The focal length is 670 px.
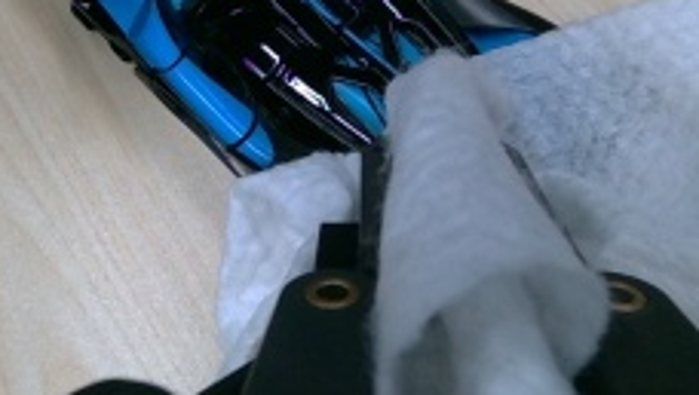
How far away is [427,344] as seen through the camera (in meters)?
0.067

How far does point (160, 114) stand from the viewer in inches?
6.47

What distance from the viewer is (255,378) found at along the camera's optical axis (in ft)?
0.207

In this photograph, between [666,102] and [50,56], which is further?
[50,56]

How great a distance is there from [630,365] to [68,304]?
0.401ft

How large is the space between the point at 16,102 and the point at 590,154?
14.2 cm

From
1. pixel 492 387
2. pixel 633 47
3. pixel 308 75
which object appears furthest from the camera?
pixel 308 75

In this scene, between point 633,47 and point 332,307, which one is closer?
point 332,307

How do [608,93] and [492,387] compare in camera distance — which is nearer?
[492,387]

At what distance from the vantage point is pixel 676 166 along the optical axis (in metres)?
0.098

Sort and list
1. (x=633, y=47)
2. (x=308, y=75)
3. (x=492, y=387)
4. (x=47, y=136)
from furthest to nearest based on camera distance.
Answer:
(x=47, y=136)
(x=308, y=75)
(x=633, y=47)
(x=492, y=387)

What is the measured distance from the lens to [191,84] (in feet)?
0.457

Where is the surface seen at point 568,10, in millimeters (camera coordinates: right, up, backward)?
(55, 47, -162)

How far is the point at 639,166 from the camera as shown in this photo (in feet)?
0.327

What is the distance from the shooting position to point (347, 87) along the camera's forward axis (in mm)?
125

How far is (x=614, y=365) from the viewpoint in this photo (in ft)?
0.209

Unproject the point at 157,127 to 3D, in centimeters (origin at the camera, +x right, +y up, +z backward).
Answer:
(-4.7, 1.7, -16.3)

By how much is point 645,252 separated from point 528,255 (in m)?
0.042

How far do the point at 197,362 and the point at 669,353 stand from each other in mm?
98

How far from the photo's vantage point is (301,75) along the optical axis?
134 millimetres

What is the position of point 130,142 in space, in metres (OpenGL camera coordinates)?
(-0.053, 0.014, -0.162)

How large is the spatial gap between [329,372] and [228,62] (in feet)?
0.300
